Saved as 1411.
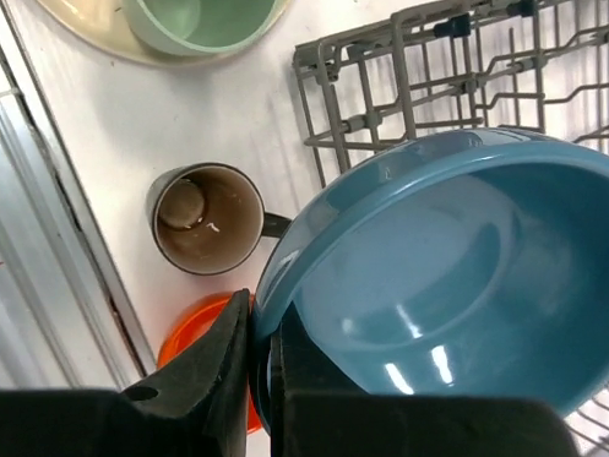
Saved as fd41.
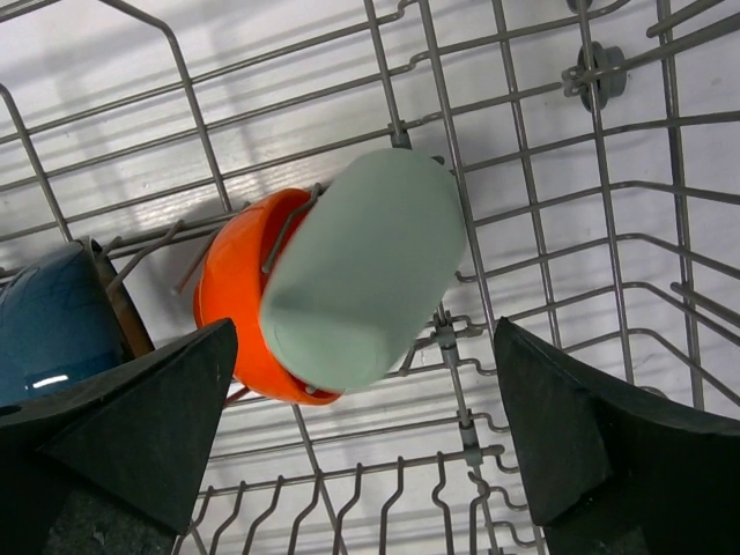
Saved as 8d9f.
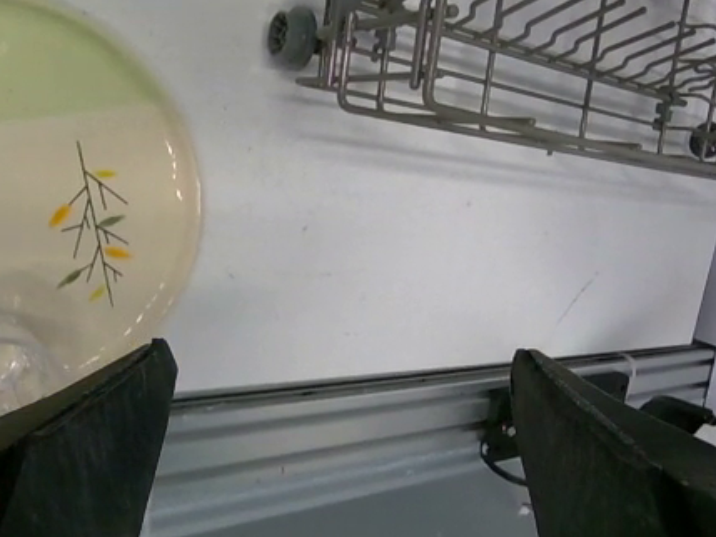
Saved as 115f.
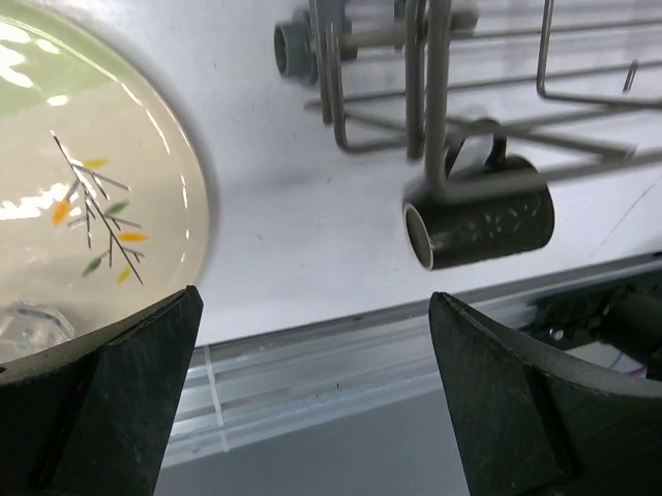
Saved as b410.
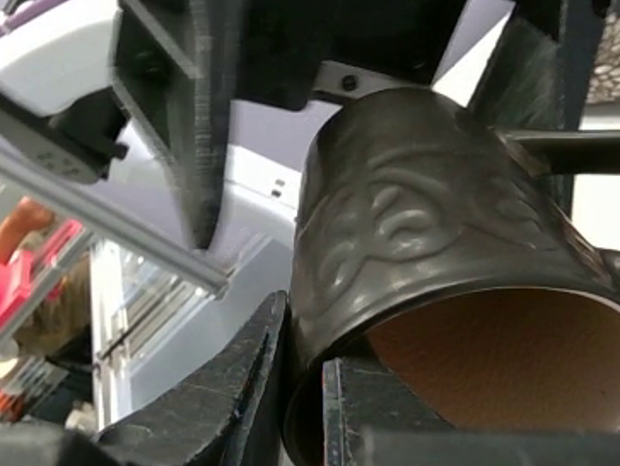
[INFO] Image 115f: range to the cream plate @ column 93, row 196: 21.7cm
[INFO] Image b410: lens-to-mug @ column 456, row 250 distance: 10.5cm
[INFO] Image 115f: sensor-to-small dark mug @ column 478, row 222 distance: 25.2cm
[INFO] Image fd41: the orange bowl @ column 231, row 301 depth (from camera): 18.8cm
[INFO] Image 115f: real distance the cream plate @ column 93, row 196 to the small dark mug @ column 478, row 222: 22.3cm
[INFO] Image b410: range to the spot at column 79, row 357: 181.4cm
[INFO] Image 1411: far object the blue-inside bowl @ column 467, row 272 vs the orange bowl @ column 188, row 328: the orange bowl
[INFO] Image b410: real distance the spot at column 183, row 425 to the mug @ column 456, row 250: 5.0cm
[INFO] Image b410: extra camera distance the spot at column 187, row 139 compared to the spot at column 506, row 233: 4.2cm
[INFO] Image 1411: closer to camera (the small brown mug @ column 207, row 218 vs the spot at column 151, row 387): the spot at column 151, row 387
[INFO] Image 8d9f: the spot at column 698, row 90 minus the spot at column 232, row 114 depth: 21.8cm
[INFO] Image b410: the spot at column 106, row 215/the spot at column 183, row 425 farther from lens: the spot at column 106, row 215
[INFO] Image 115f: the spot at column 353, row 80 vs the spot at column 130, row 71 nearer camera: the spot at column 130, row 71
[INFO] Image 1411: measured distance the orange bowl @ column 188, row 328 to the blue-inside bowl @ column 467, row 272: 21.3cm
